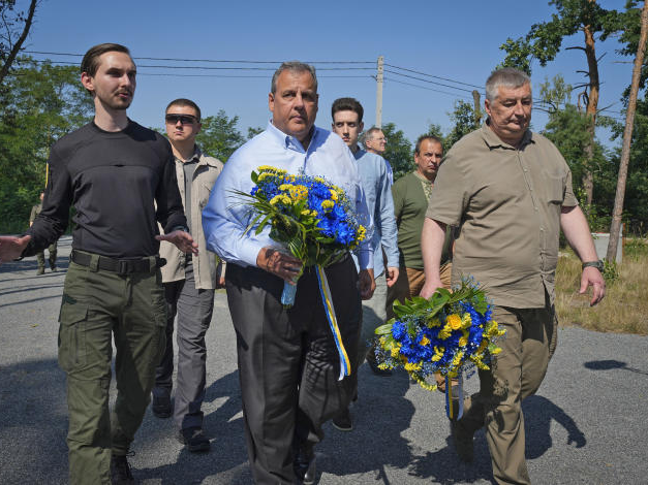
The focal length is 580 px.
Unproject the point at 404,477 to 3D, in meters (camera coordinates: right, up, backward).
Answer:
(0.52, -1.52, -3.80)

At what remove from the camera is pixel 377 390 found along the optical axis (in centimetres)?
564

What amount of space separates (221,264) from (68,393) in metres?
1.23

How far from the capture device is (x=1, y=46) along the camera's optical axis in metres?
15.3

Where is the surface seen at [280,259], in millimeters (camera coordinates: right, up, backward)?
(-210, -82, -2822)

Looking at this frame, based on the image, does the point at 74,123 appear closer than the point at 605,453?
No

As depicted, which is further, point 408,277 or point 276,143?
point 408,277

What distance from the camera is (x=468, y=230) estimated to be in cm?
354

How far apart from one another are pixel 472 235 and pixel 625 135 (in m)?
12.7

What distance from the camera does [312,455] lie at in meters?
3.54

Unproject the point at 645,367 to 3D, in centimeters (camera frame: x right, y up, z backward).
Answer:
(364, -142, -672)

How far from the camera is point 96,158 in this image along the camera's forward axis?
10.3 feet

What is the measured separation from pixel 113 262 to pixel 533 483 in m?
2.89

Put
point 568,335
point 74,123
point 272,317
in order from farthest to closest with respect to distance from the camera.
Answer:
point 74,123
point 568,335
point 272,317

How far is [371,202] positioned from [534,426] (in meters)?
2.25

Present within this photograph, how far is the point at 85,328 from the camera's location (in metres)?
3.04

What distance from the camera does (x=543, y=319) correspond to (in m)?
3.55

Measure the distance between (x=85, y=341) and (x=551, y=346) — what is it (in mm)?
2710

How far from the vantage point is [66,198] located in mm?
3223

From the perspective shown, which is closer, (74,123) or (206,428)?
(206,428)

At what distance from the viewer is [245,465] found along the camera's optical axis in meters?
3.90

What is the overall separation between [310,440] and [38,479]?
1.74 meters

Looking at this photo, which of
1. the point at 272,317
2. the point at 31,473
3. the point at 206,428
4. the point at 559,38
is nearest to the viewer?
the point at 272,317
